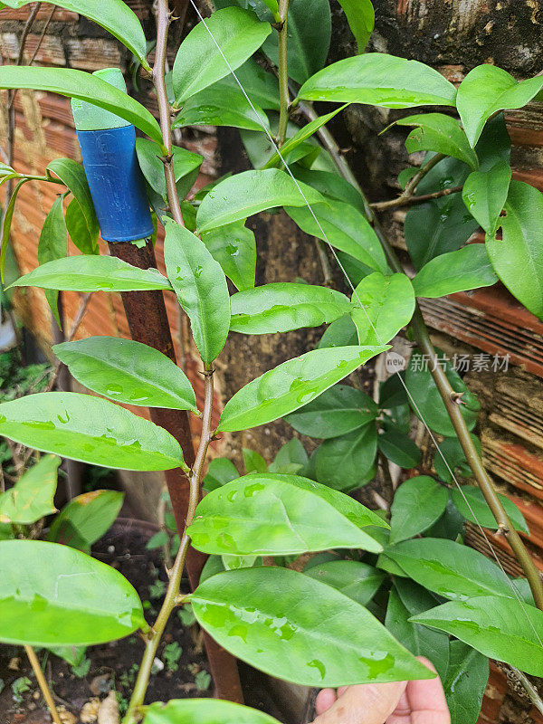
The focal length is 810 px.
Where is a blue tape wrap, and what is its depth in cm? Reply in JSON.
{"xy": [116, 183], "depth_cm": 52.0}
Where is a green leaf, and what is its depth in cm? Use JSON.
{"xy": [300, 630], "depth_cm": 36.5}
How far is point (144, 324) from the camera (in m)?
0.590
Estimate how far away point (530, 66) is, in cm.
56.2
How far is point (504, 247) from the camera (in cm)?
49.4
